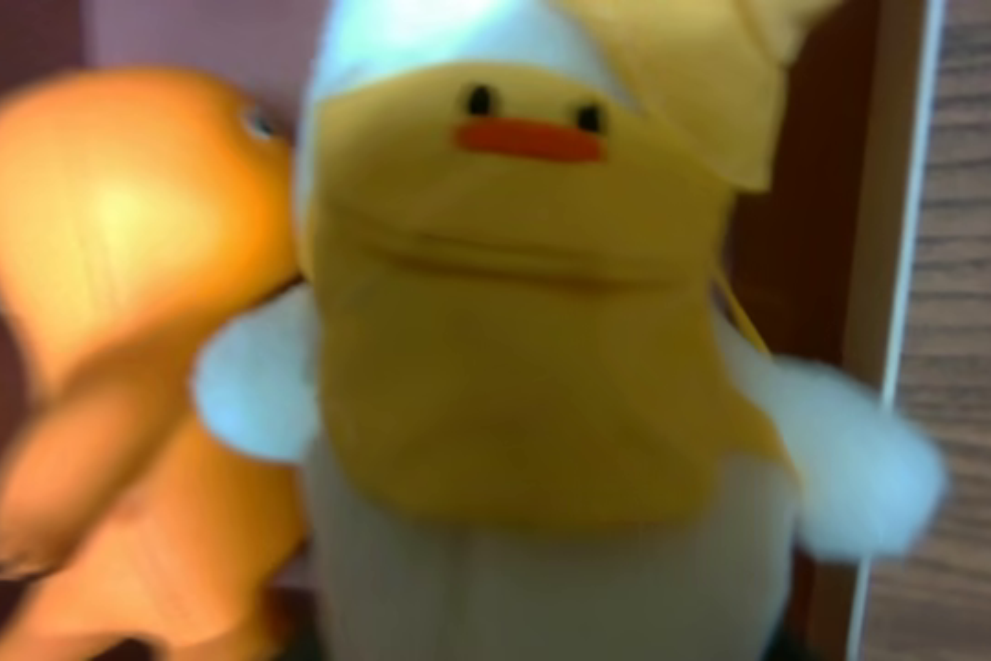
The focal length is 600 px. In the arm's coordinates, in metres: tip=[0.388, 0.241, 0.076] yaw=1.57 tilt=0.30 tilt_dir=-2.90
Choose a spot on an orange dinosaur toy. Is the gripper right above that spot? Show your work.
Orange dinosaur toy: at (131, 162)
Spot straight below the gripper: (564, 406)
Error right in the picture ≈ -0.085 m
Error up in the picture ≈ 0.064 m
Picture right, in the arm's axes = (cos(yaw), sin(yaw)) = (cos(1.57), sin(1.57)) = (0.001, 1.000)
Picture up, in the arm's axes = (-sin(yaw), cos(yaw)) = (-1.000, 0.001)
Move = error right × picture right + error up × picture up = -0.085 × (0.001, 1.000) + 0.064 × (-1.000, 0.001) = (-0.064, -0.085) m
Target = tip + move = (0.388, 0.241) + (-0.064, -0.085) = (0.324, 0.156) m
Length of the move = √((-0.064)² + (-0.085)²) = 0.106 m
Lined up (within 0.02 m)? 0.106 ≥ 0.02, so no
